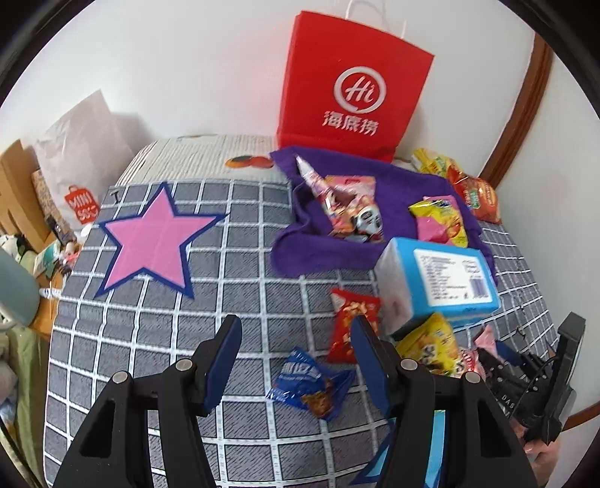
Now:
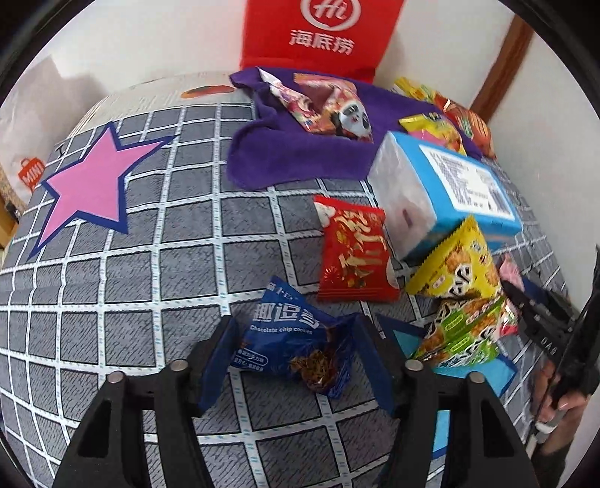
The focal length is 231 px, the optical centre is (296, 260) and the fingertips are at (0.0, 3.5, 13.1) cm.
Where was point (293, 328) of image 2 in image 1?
[303, 378]
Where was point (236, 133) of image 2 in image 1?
[279, 233]
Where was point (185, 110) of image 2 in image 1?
[232, 187]
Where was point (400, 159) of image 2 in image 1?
[397, 263]
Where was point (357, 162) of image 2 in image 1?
[367, 258]
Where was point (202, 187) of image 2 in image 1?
[251, 271]
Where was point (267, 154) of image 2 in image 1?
[302, 252]
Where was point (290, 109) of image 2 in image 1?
[319, 200]
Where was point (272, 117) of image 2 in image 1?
[306, 225]
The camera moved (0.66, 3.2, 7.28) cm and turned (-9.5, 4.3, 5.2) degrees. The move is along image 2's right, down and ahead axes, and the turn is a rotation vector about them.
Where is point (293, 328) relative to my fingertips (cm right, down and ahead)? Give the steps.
In image 1: (303, 378)
Lens distortion: small
Without the rotation = (303, 378) rotated by (9.5, -4.3, -5.2) degrees = (294, 333)
Disparity in y = 333 - 328 = 5 px, too small to triangulate
Depth by eye ≈ 10.4 cm
Right of the camera = (x - centre x) * depth / focal length = (293 - 296) * 10.4 / 231 = -0.1 cm
Down from the camera = (y - centre y) * depth / focal length = (328 - 260) * 10.4 / 231 = 3.1 cm
From the fingertips = (right, down, depth) - fingertips = (-0.1, 3.1, 10.4) - (0.0, 3.5, 13.1) = (-0.1, -0.4, -2.7) cm
Between the fingers? yes
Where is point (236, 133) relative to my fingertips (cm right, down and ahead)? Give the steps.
In image 1: (279, 233)
Lens distortion: too large to triangulate
Depth by eye ≈ 14.3 cm
Right of the camera ≈ -4.2 cm
Down from the camera ≈ -9.1 cm
From the fingertips = (right, down, depth) - fingertips = (-4.2, -9.1, 14.3) - (0.0, 3.5, 13.1) = (-4.2, -12.6, 1.2) cm
Between the fingers? no
